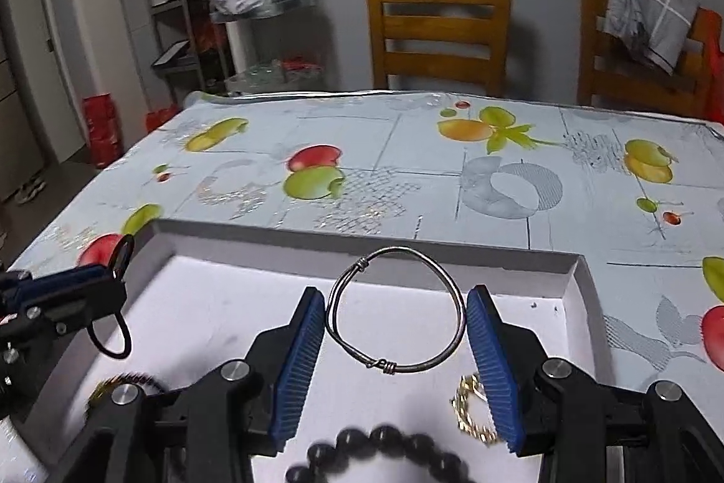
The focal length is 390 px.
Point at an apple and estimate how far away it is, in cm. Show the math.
Location: (322, 154)
Opposite edges: (288, 161), (341, 153)
Apparent size = √((341 − 288)² + (161 − 153)²) = 54 px
Real size ≈ 5.3 cm
Distance = focal length × real size ÷ apparent size = 390 × 5.3 ÷ 54 = 38.3 cm
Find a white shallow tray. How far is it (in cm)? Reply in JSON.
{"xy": [204, 286], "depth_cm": 23.8}
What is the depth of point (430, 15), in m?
1.036
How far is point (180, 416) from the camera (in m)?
0.064
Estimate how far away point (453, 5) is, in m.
0.992
